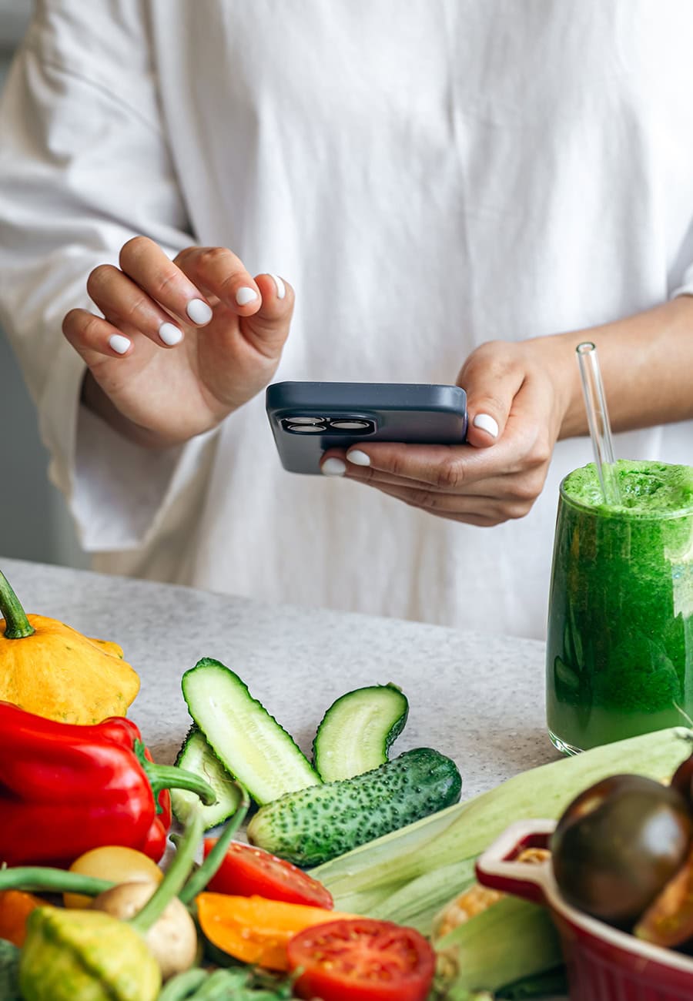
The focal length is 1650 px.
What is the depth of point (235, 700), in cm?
64.3
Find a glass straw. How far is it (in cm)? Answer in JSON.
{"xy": [598, 420], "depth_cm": 59.8}
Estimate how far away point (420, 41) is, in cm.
87.7
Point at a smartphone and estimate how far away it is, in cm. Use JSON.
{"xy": [359, 416], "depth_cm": 64.0}
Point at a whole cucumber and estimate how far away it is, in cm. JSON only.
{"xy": [356, 808], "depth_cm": 58.2}
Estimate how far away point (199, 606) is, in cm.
80.4
